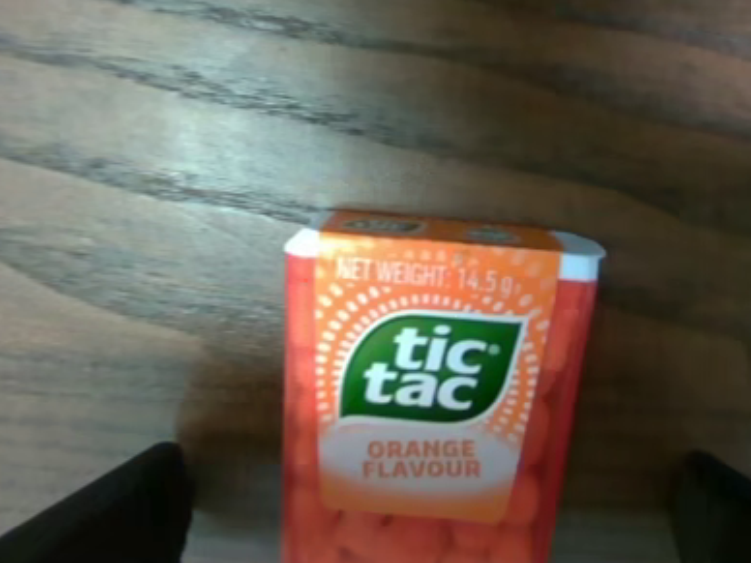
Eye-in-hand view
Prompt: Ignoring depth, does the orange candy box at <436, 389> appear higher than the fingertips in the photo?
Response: Yes.

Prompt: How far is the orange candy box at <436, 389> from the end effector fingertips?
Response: About 2.5 cm from the orange candy box at <436, 389>.

